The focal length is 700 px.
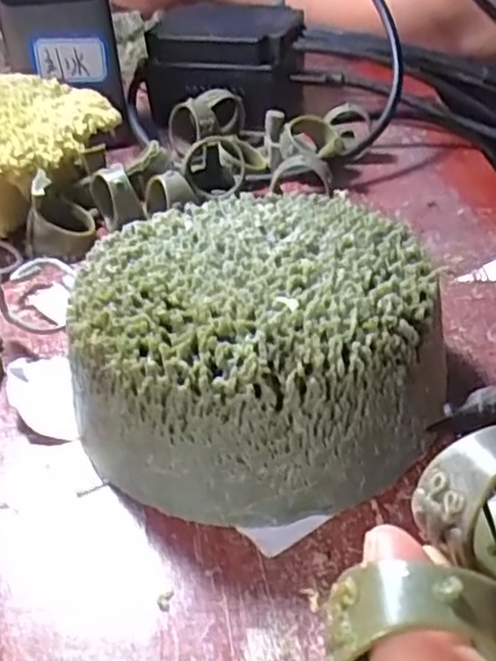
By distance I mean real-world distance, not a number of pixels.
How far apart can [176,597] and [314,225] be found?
108mm

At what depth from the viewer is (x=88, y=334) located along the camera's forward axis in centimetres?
17.9

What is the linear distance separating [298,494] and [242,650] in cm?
3.9

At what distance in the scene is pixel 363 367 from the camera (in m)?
0.163

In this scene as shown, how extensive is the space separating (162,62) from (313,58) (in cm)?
8.2

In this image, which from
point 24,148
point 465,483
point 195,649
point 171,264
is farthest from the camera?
point 24,148

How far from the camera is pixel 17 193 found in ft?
0.952

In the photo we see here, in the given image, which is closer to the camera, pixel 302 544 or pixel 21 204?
pixel 302 544

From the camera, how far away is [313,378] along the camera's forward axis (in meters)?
0.160

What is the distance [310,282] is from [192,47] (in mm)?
241

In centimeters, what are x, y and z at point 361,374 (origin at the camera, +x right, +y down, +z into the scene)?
(2.7, 1.0, 16.3)

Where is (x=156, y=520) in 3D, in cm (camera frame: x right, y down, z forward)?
(-2.4, 4.9, 18.0)

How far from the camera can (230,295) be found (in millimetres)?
178

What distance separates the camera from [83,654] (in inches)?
5.98

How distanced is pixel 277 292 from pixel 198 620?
0.081 m

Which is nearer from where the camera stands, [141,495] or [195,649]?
[195,649]

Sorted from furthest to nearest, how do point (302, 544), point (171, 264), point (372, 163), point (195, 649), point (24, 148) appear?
1. point (372, 163)
2. point (24, 148)
3. point (171, 264)
4. point (302, 544)
5. point (195, 649)

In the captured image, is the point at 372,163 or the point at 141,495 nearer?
the point at 141,495

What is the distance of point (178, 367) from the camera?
0.163 meters

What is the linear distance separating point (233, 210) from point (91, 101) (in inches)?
5.89

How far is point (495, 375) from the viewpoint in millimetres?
219

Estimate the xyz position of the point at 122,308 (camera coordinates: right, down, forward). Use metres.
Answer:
(-0.032, -0.005, 0.177)

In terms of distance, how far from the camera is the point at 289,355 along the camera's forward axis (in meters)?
0.162
